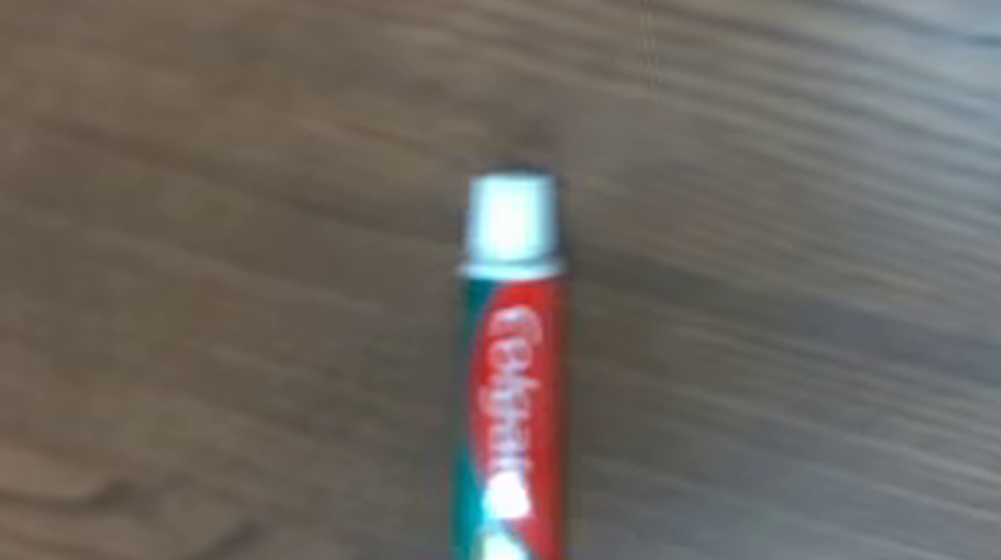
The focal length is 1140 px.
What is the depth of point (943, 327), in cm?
26.4
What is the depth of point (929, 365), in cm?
26.6
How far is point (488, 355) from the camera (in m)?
0.258
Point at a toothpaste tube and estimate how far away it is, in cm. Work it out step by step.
Pixel: (509, 491)
Edges: (457, 463), (562, 461)
Span in the image = √((562 - 457)² + (463 - 461)²) = 105 px
True span ≈ 2.4 cm
Depth = focal length × true span / span in the image = 1140 × 2.4 / 105 = 26.1 cm
